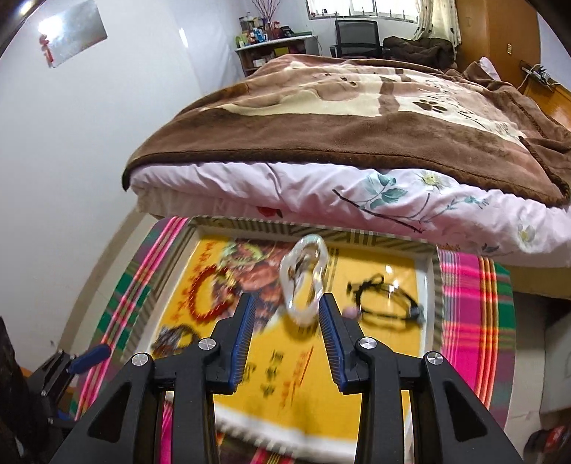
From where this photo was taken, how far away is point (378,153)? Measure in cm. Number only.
45.8
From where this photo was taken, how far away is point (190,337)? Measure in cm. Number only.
23.1
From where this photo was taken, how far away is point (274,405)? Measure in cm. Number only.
17.3
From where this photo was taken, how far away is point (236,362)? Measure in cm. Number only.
7.3
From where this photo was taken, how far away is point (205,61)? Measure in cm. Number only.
146.7
